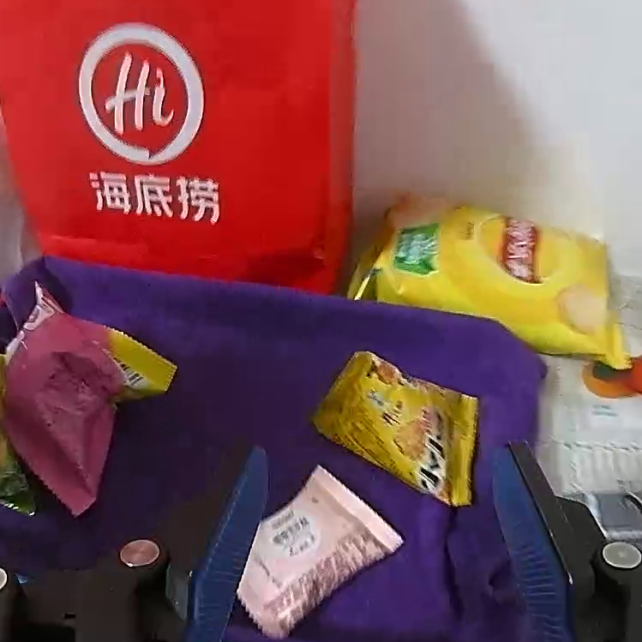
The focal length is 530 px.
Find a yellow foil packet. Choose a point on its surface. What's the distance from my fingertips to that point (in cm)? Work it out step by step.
Where the fingertips would meet: pixel (385, 464), depth ≈ 12.9 cm
Yellow foil packet: pixel (415, 429), depth ≈ 24.3 cm
Forward = object depth - fingertip depth = 24.3 - 12.9 = 11.4 cm
Right of the fingertips ≈ 1.5 cm
Down from the fingertips ≈ 1.5 cm
Straight-line distance = √(forward² + right² + down²) = √(11.4² + 1.5² + 1.5²) = 11.6 cm
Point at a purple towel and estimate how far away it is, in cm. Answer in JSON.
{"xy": [429, 626], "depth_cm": 19.9}
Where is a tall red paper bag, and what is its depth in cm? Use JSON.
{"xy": [172, 49], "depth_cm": 23.2}
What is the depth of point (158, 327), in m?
0.322
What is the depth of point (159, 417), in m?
0.276
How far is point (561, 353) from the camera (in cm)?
33.4
